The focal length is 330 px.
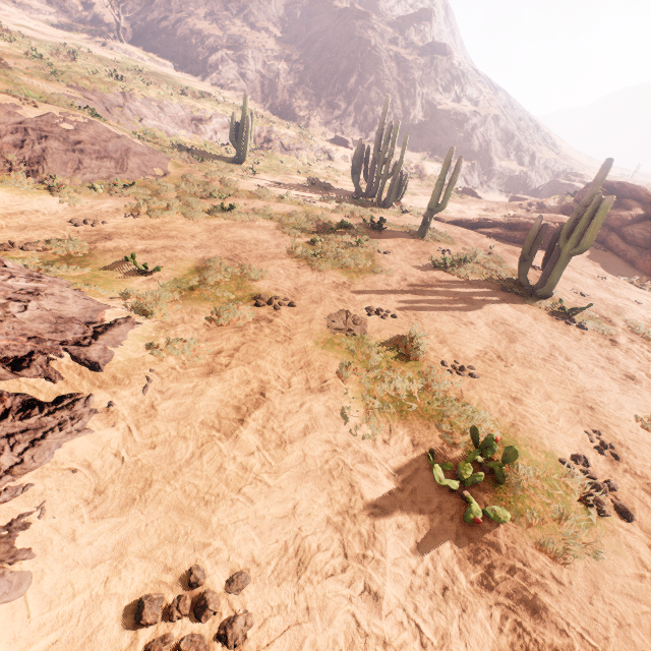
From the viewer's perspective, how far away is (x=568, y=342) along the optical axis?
767cm

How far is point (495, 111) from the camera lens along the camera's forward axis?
161 ft

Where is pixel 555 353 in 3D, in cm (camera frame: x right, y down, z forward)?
(497, 60, 702)

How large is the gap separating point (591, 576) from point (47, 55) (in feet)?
126

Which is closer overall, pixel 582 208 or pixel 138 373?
pixel 138 373

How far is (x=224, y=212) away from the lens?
11898mm

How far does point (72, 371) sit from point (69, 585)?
2093 millimetres

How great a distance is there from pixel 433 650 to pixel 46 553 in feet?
9.74

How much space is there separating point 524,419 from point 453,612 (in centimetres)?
316

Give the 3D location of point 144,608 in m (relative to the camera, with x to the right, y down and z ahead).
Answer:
(-1.25, 1.97, 2.26)

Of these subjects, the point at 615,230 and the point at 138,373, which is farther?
the point at 615,230

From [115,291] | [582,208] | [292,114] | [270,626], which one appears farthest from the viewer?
[292,114]

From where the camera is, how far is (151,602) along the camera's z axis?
2.31 metres

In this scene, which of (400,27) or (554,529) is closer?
(554,529)

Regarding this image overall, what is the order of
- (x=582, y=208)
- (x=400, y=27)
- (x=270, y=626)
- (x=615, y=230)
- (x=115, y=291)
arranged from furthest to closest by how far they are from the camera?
(x=400, y=27)
(x=615, y=230)
(x=582, y=208)
(x=115, y=291)
(x=270, y=626)

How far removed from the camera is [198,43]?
47.2 metres

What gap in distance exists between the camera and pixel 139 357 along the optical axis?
14.2 feet

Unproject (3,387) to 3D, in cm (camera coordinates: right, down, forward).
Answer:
(-293, 56, 297)

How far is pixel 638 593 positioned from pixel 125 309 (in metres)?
7.09

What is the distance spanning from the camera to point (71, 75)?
2077 centimetres

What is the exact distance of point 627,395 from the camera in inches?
240

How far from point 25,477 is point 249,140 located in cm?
2352

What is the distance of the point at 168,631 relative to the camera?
2264mm
